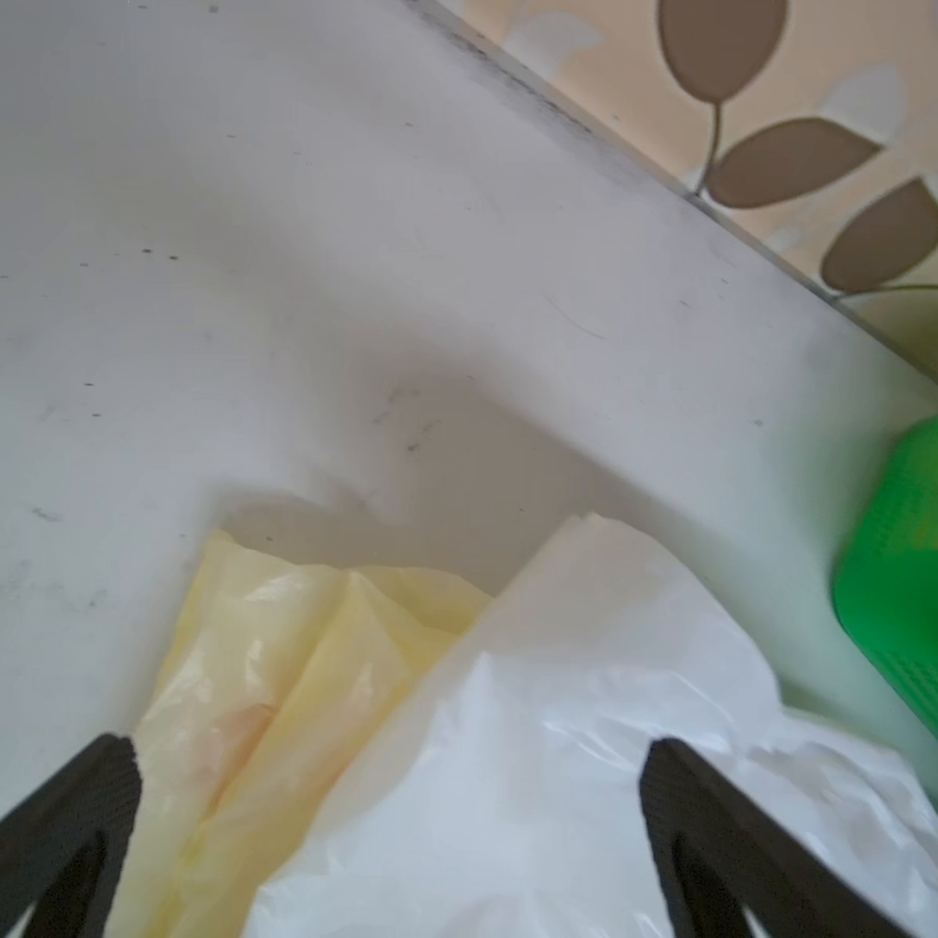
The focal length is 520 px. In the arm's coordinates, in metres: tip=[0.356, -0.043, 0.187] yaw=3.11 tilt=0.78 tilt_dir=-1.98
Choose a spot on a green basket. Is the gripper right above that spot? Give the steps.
Green basket: at (907, 591)
Where the gripper would land: (278, 668)
Error right in the picture ≈ 0.374 m
Error up in the picture ≈ 0.031 m
Picture right, in the arm's axes = (cos(yaw), sin(yaw)) = (cos(3.11), sin(3.11)) = (-1.000, 0.032)
Picture up, in the arm's axes = (-sin(yaw), cos(yaw)) = (-0.032, -1.000)
Move = error right × picture right + error up × picture up = 0.374 × (-1.000, 0.032) + 0.031 × (-0.032, -1.000) = (-0.375, -0.019) m
New position = tip + move = (0.356, -0.043) + (-0.375, -0.019) = (-0.019, -0.062) m
Distance to move = √((-0.375)² + (-0.019)²) = 0.375 m
Lined up (within 0.02 m)? 0.375 ≥ 0.02, so no
